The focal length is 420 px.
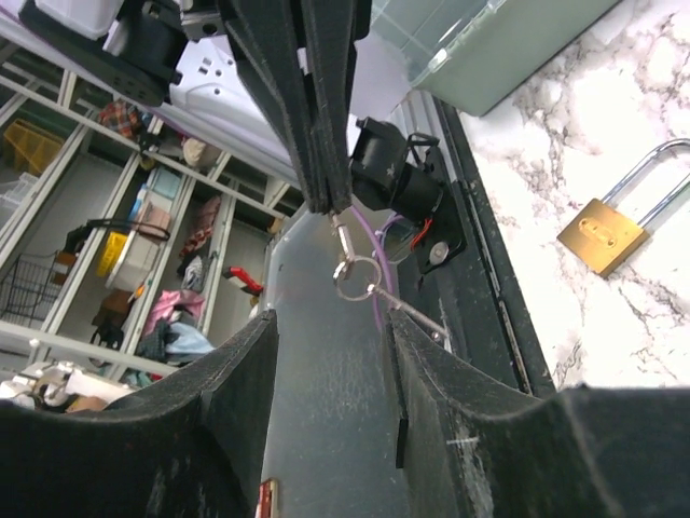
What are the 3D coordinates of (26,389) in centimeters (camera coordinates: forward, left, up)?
(81.2, 62.7, -24.7)

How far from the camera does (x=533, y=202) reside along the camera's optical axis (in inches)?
16.69

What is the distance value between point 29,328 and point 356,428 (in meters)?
1.773

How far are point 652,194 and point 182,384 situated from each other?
1.220ft

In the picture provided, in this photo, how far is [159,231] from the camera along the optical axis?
7.412 ft

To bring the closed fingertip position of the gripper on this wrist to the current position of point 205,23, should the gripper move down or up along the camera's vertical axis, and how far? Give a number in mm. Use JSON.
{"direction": "up", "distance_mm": 116}

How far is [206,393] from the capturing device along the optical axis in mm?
76

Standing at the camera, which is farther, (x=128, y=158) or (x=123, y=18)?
(x=128, y=158)

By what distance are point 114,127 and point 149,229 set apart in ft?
1.996

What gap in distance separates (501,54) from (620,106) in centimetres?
14.3

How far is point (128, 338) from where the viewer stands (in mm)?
1954

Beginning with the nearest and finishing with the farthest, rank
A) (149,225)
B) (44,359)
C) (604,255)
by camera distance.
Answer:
(604,255), (44,359), (149,225)

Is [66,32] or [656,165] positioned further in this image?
[66,32]

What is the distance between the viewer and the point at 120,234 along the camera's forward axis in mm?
2130

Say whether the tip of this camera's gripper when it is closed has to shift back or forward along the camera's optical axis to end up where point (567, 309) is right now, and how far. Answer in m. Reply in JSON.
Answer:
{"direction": "forward", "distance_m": 0.201}

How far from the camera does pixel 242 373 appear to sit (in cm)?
9.7

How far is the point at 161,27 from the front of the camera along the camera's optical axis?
39.4cm

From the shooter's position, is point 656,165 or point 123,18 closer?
point 656,165

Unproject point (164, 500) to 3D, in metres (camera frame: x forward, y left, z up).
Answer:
(0.063, 0.028, -0.036)

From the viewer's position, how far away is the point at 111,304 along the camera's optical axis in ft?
7.100

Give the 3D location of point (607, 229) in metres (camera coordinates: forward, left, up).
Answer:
(0.330, -0.204, 0.026)

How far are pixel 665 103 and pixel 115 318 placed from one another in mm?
2340

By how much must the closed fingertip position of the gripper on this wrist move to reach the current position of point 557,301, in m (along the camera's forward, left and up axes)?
(0.211, -0.185, -0.014)

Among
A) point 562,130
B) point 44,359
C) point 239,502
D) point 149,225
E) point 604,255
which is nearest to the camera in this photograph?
point 239,502

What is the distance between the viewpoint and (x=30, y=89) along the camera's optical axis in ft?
7.274

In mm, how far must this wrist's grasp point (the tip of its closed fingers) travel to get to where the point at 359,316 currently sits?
467

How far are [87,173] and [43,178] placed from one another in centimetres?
36.2
